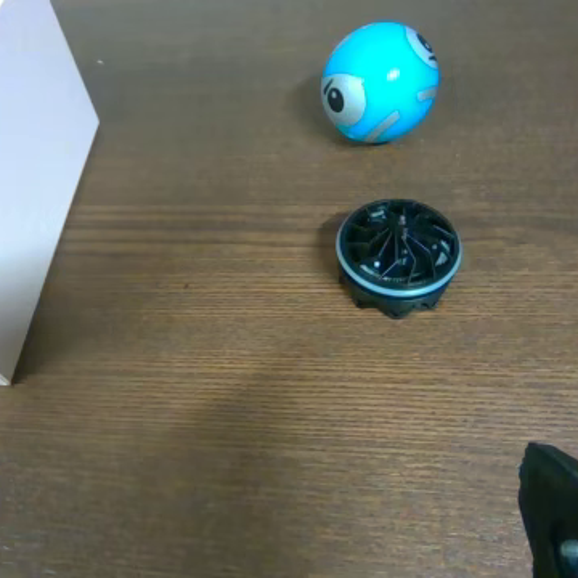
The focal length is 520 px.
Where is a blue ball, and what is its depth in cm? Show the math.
Location: (379, 82)
Endpoints: (340, 42), (419, 121)
Apparent size = √((419 − 340)² + (121 − 42)²) = 112 px
True size ≈ 5.7 cm
Distance from the camera = focal length × true size / apparent size = 520 × 5.7 / 112 = 26.5 cm
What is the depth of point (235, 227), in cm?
27.5
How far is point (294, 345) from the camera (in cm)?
22.9
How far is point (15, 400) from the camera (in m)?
0.232
